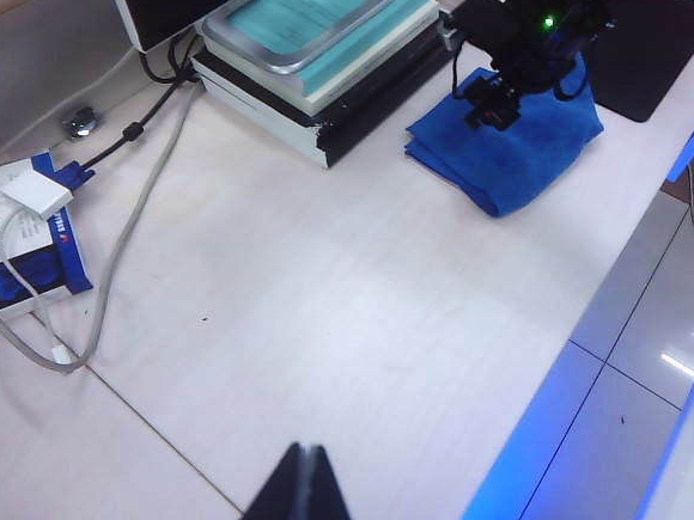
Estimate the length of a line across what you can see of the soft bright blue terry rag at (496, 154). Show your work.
Physical size ≈ 19.5 cm
Edges: (417, 160), (582, 148)
Size in pixels = √((582 − 417)² + (160 − 148)²) = 165 px
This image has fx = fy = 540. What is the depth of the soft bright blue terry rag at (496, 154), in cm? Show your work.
Depth = focal length × physical size / size in pixels = 540 × 19.5 / 165 = 63.8 cm
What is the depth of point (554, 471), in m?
1.165
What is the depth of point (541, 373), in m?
0.509
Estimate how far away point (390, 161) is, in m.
0.655
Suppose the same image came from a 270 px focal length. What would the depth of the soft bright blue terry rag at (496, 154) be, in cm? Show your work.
Depth = focal length × physical size / size in pixels = 270 × 19.5 / 165 = 31.9 cm
